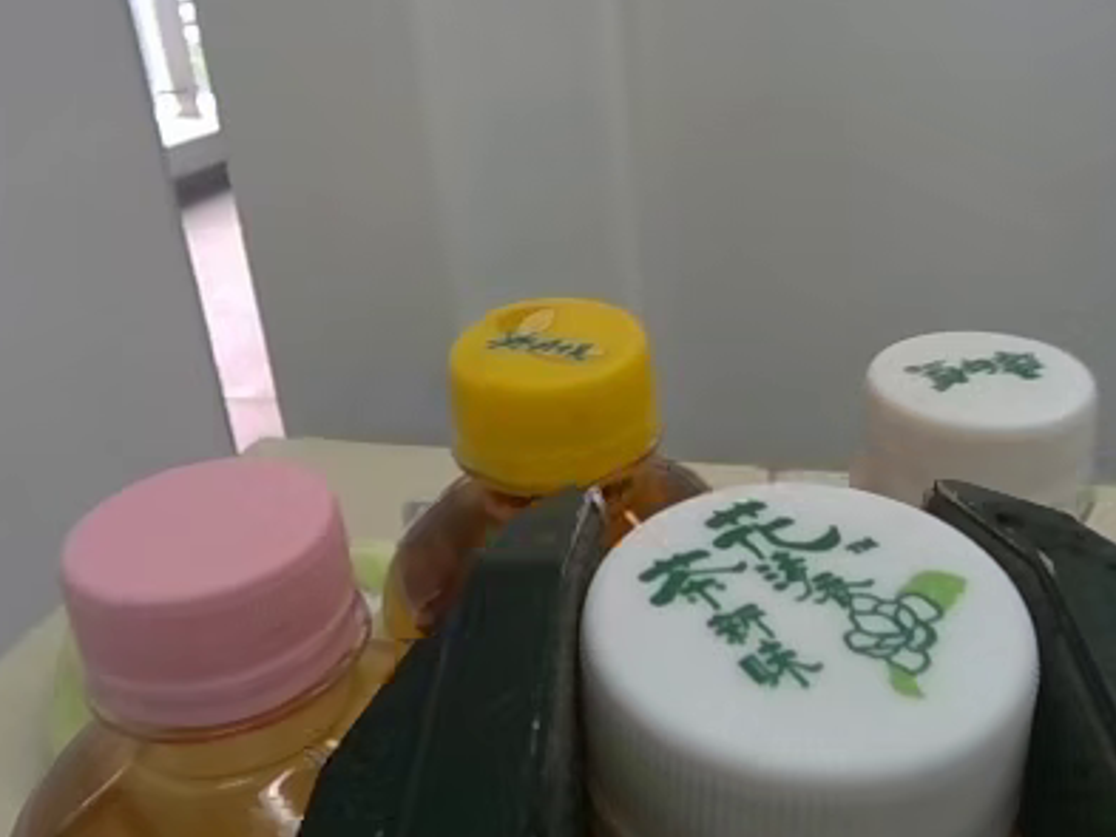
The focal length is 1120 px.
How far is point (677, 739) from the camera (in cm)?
6.6
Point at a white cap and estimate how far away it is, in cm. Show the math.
Pixel: (816, 665)
Edges: (586, 729), (1026, 729)
Apparent span = 1026 - 586 = 440 px
True span: about 2.7 cm
Distance = focal length * true span / apparent span = 1120 * 2.7 / 440 = 6.9 cm
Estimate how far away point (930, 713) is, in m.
0.07
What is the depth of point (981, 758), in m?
0.07
